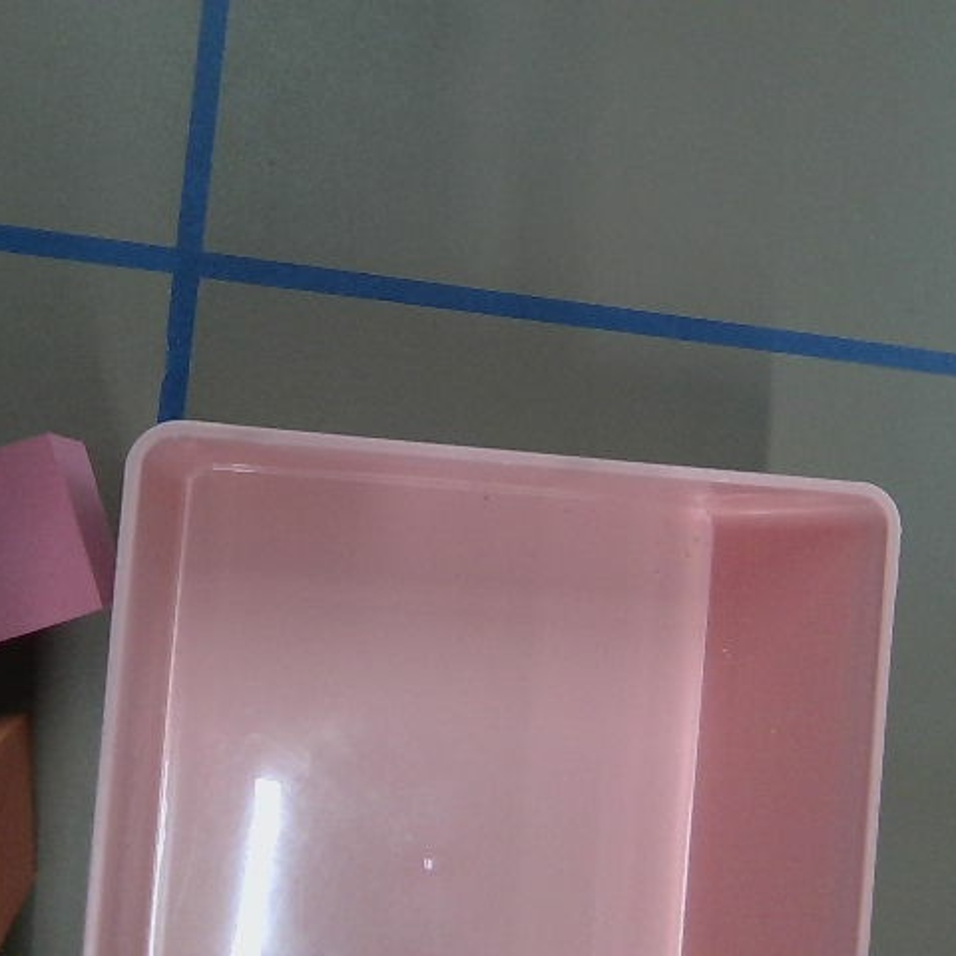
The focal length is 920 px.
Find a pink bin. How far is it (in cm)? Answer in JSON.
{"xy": [451, 702], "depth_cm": 38.0}
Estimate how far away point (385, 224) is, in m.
0.377
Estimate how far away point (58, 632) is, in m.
0.356
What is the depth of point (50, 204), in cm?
35.5
